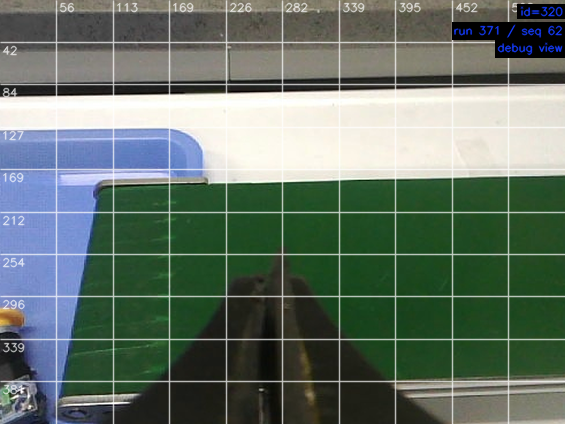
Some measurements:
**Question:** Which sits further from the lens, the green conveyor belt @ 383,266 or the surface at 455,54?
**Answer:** The surface at 455,54

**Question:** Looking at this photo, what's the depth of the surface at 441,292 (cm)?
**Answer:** About 36 centimeters

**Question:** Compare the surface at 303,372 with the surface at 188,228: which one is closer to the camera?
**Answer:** The surface at 303,372

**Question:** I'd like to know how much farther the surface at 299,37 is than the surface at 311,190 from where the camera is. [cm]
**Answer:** About 12 centimeters

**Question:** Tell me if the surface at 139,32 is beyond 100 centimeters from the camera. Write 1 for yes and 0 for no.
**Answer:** 0

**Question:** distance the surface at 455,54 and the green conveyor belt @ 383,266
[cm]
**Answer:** About 30 centimeters

